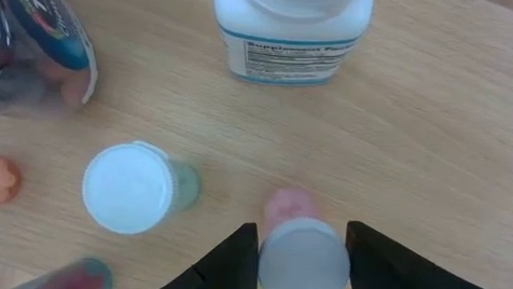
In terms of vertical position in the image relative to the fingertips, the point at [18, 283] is further down.
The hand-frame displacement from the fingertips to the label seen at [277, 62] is 0.007 m left, 0.052 m up and 0.038 m forward.
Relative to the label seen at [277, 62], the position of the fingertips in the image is lower.
